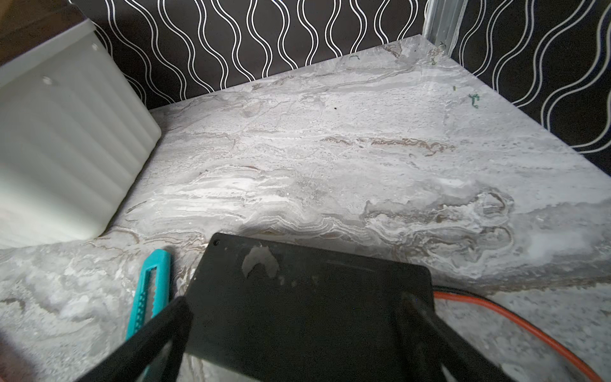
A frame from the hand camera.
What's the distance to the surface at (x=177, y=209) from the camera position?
22.4 centimeters
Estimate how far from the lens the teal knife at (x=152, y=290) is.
16.8 centimeters
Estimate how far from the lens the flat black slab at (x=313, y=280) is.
12.7 centimeters
